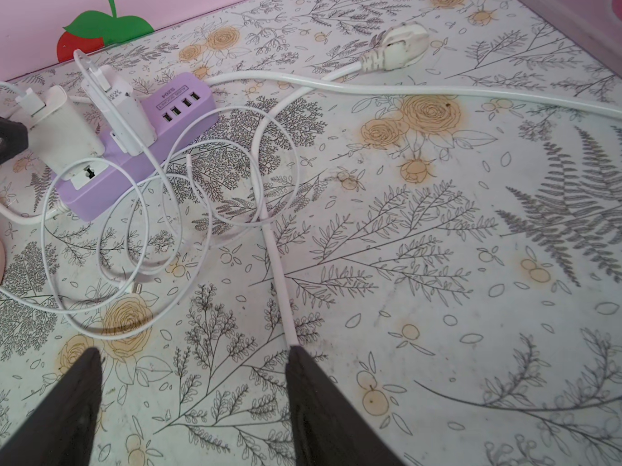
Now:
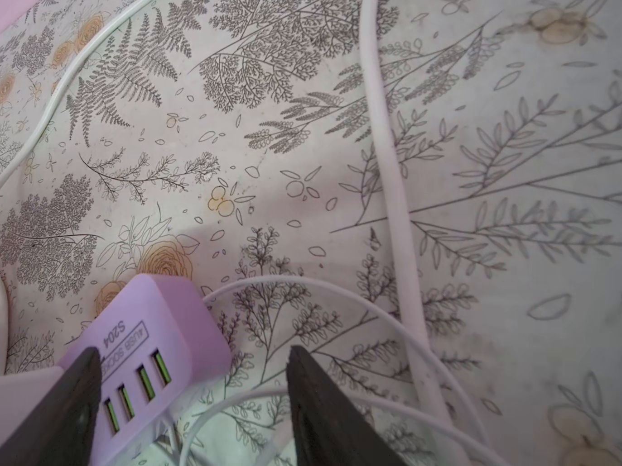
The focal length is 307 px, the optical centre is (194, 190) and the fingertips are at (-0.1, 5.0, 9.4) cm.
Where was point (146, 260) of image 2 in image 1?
[111, 313]
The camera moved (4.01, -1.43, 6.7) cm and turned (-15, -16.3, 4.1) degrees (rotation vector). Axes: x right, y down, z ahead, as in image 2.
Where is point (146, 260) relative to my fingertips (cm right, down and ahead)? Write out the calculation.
Match in image 1: (111, 313)
Lens distortion: small
Corrected for the turn = (111, 313) rotated by (15, 16.3, -4.1) degrees = (208, 226)
Shift in x = 208 − 146 = 62 px
Pixels from centre = 208 − 194 = 14 px
Depth = (focal length × move right − pixels from centre × move ahead) ÷ shift = (307 × 4.01 − 14 × 6.7) ÷ 62 = (1231.07 − 93.8) ÷ 62 = 1137.27 ÷ 62 = 18.3 cm
Right of the camera ≈ -2.9 cm
Down from the camera ≈ 3.9 cm
From the fingertips = (right, down, depth) − fingertips = (-2.9, 3.9, 18.3) − (-0.1, 5.0, 9.4) = (-2.8, -1.1, 8.9) cm
Between the fingers? no
